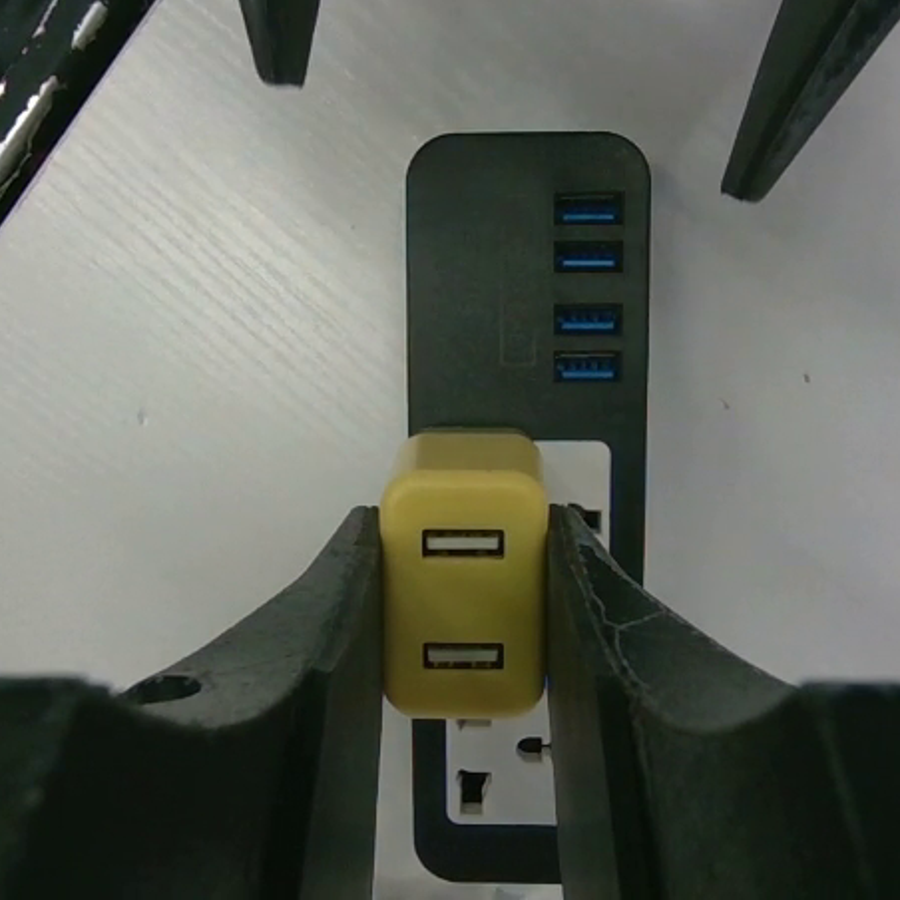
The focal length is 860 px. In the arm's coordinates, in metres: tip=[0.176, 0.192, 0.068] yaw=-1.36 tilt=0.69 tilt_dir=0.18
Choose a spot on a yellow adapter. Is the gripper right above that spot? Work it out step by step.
Yellow adapter: at (464, 506)
Where the gripper would land: (466, 522)
Error right in the picture: about 0.000 m
Error up in the picture: about 0.008 m
Picture right, in the arm's axes = (cos(yaw), sin(yaw)) = (cos(-1.36), sin(-1.36)) = (0.209, -0.978)
Picture up, in the arm's axes = (-sin(yaw), cos(yaw)) = (0.978, 0.209)
Move = error right * picture right + error up * picture up = 0.000 * (0.209, -0.978) + 0.008 * (0.978, 0.209) = (0.008, 0.002) m
Goal = tip + move = (0.176, 0.192) + (0.008, 0.002) = (0.184, 0.194) m
Distance to move = sqrt(0.008^2 + 0.002^2) = 0.008 m
Lined up (within 0.02 m)? 0.008 < 0.02, so yes
